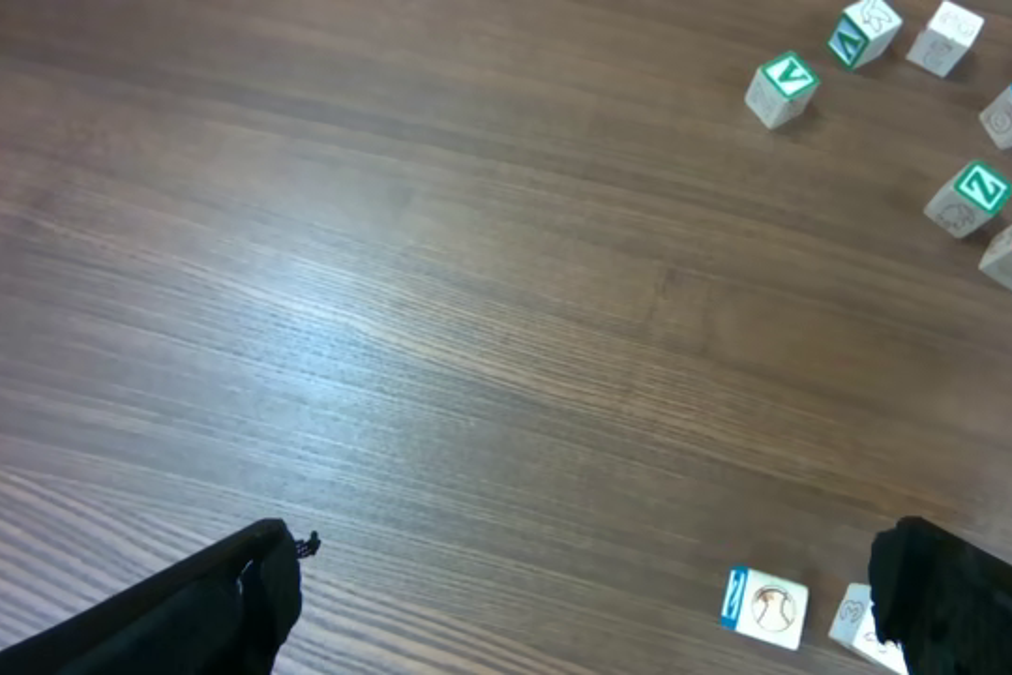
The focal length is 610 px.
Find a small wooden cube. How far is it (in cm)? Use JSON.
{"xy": [784, 85], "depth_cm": 38.3}
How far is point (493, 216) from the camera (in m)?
0.373
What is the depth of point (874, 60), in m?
0.432
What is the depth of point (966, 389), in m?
0.357
